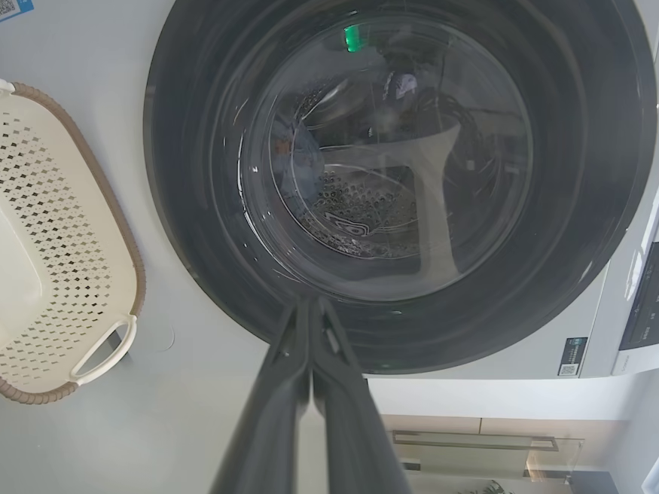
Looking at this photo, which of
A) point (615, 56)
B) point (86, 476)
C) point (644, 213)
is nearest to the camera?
point (615, 56)

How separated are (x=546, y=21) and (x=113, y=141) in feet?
1.330

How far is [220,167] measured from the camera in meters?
0.352

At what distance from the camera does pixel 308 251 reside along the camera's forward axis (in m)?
0.430

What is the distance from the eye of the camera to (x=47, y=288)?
16.94 inches

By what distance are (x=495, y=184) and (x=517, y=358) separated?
0.212 m

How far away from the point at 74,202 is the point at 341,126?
1.033ft

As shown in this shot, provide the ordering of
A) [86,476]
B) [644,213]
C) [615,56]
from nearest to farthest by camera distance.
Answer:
[615,56] < [644,213] < [86,476]

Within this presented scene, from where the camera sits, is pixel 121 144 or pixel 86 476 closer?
pixel 121 144

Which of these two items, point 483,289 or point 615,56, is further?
point 483,289

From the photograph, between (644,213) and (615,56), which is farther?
(644,213)

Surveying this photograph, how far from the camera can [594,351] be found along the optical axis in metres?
0.420

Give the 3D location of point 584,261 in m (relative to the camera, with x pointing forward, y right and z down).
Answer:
(0.342, 0.230, 0.013)

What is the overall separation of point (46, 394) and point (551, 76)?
0.514 metres

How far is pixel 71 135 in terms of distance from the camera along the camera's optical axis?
0.354m

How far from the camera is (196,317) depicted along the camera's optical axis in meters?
0.489

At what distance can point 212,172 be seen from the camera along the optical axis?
1.150ft

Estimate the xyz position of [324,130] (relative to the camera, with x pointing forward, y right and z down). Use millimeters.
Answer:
(368, -5, -117)

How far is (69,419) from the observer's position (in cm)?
46.7

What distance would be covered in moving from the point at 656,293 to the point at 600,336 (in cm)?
6.9

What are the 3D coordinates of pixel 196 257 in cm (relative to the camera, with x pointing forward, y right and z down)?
(38.8, -14.2, 1.2)

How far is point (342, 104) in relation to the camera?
355 millimetres

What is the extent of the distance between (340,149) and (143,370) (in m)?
0.523
